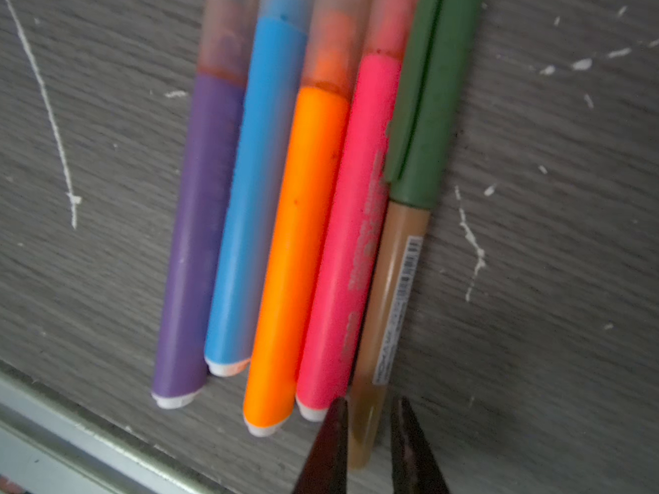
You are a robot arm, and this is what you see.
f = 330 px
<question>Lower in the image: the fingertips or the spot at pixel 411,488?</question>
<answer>the spot at pixel 411,488</answer>
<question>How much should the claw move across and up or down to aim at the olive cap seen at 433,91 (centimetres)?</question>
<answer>1 cm right / 8 cm up</answer>
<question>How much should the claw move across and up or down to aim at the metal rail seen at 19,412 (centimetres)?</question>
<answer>14 cm left / 4 cm down</answer>
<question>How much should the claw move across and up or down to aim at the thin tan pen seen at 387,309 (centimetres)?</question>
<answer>0 cm right / 3 cm up</answer>
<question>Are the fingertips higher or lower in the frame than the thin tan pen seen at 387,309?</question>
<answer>lower</answer>
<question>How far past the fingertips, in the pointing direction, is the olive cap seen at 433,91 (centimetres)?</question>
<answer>2 cm</answer>
